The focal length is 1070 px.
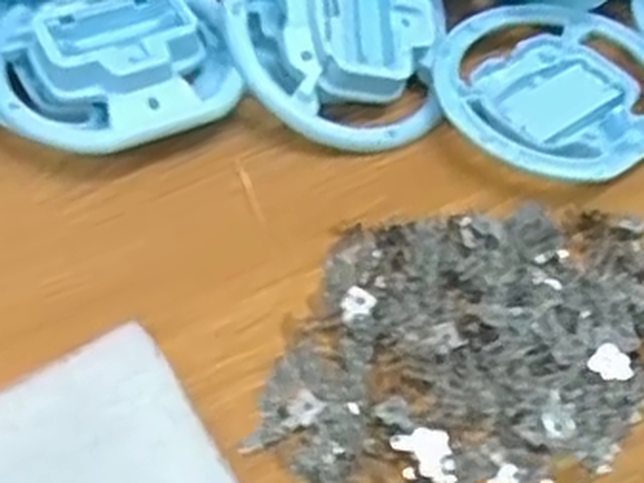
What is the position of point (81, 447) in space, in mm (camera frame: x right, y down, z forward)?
(-76, 65, 336)

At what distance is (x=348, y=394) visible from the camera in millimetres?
358

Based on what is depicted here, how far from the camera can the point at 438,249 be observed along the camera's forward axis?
1.338ft

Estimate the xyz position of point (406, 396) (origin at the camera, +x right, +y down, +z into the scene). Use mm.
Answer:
(28, 52, 357)

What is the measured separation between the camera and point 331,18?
0.434 meters

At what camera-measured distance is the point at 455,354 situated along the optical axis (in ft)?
1.226

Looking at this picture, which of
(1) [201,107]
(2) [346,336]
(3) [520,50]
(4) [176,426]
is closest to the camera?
(4) [176,426]

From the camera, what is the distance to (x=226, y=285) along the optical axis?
0.403 metres

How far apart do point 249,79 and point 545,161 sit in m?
0.123

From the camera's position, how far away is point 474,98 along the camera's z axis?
0.450 meters

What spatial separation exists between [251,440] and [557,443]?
0.101 meters

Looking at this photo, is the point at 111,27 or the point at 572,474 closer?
the point at 572,474

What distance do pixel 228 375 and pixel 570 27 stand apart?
233 millimetres

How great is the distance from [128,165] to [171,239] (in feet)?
0.126

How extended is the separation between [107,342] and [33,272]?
0.061 m

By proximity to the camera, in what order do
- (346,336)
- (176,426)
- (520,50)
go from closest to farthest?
(176,426) < (346,336) < (520,50)

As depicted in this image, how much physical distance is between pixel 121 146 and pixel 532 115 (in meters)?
0.170

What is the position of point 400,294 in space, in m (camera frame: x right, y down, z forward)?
(0.029, 0.020, 0.392)

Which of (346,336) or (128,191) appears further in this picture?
(128,191)

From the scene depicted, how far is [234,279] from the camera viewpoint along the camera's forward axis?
1.326 ft

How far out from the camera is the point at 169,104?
1.360 ft

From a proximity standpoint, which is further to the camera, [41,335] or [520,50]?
[520,50]

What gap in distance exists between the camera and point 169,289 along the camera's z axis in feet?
1.325
